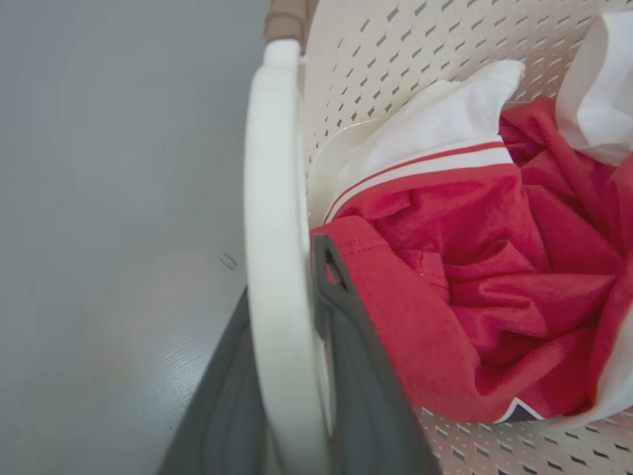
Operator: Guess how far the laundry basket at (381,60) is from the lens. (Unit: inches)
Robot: Around 6.0 inches
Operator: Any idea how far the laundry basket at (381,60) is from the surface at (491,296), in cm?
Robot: Around 11.8 centimeters
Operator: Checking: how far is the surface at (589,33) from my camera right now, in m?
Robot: Around 0.151 meters
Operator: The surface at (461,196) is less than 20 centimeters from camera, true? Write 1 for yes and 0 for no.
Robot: 1
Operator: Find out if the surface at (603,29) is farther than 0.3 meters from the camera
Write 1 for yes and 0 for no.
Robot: 0
